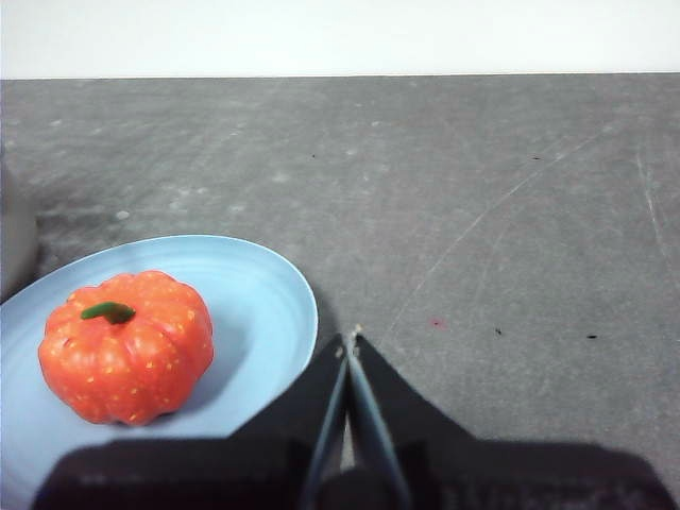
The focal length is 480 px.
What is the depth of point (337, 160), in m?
0.490
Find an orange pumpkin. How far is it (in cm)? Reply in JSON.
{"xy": [125, 347], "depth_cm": 22.2}
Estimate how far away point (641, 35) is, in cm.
64.4
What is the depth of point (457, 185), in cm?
43.6
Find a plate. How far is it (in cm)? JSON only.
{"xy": [258, 298], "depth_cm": 31.8}
